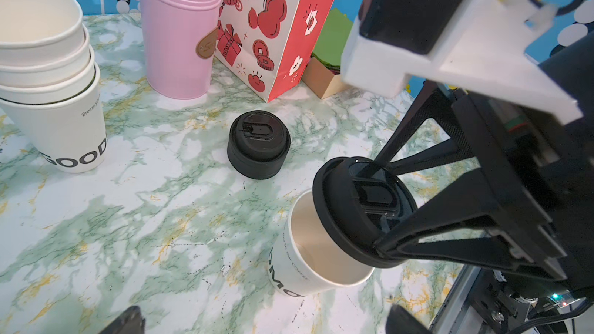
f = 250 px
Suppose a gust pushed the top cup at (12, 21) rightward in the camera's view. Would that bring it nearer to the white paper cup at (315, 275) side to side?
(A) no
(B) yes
B
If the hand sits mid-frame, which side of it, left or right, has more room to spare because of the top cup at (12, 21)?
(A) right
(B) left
A
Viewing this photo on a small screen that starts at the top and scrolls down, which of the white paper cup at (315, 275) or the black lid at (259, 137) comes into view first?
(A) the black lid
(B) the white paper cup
A
